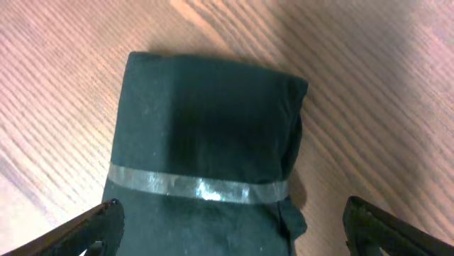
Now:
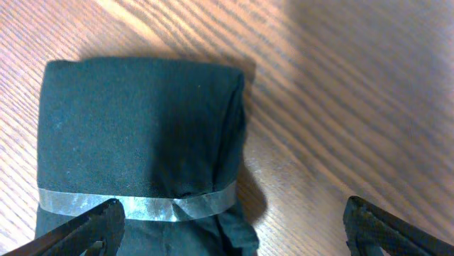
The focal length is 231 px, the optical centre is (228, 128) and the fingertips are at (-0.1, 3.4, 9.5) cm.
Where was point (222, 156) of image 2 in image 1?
[288, 152]
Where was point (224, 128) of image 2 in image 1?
[291, 128]
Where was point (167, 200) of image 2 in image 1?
[245, 185]
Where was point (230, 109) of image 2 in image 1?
[296, 113]
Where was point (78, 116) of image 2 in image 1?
[167, 106]
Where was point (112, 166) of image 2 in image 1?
[197, 153]
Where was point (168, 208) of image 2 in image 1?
[246, 192]
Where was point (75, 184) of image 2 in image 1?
[160, 165]
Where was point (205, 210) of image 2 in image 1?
[272, 196]
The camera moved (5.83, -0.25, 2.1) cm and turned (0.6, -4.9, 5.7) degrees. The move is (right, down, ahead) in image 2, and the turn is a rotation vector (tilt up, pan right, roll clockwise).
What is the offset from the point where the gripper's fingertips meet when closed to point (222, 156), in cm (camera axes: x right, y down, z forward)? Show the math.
In image 1: (288, 152)
Lens distortion: small
Without the rotation = (288, 152) rotated by (-0.6, 4.9, -5.7) degrees = (312, 148)
Disparity in x = 312 - 222 = 90 px
Pixels from centre = 312 - 228 = 84 px
Depth = (focal length × move right - pixels from centre × move ahead) / disparity = (231 × 5.83 - 84 × 2.1) / 90 = (1346.73 - 176.4) / 90 = 1170.33 / 90 = 13.0 cm
Right of the camera = (x - centre x) × depth / focal length = (222 - 228) × 13.0 / 231 = -0.3 cm
Down from the camera = (y - centre y) × depth / focal length = (156 - 128) × 13.0 / 231 = 1.6 cm
From the fingertips = (right, down, depth) - fingertips = (-0.3, 1.6, 13.0) - (-0.1, 3.4, 9.5) = (-0.2, -1.8, 3.5) cm
Is that point where the fingertips would close? no
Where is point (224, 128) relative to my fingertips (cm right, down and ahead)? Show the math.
In image 1: (291, 128)
Lens distortion: small
Without the rotation = (291, 128) rotated by (-0.6, 4.9, -5.7) degrees = (313, 123)
Disparity in x = 313 - 224 = 89 px
Pixels from centre = 313 - 228 = 85 px
Depth = (focal length × move right - pixels from centre × move ahead) / disparity = (231 × 5.83 - 85 × 2.1) / 89 = (1346.73 - 178.5) / 89 = 1168.23 / 89 = 13.1 cm
Right of the camera = (x - centre x) × depth / focal length = (224 - 228) × 13.1 / 231 = -0.2 cm
Down from the camera = (y - centre y) × depth / focal length = (128 - 128) × 13.1 / 231 = 0.0 cm
From the fingertips = (right, down, depth) - fingertips = (-0.2, 0.0, 13.1) - (-0.1, 3.4, 9.5) = (-0.1, -3.4, 3.6) cm
Is that point where the fingertips would close? no
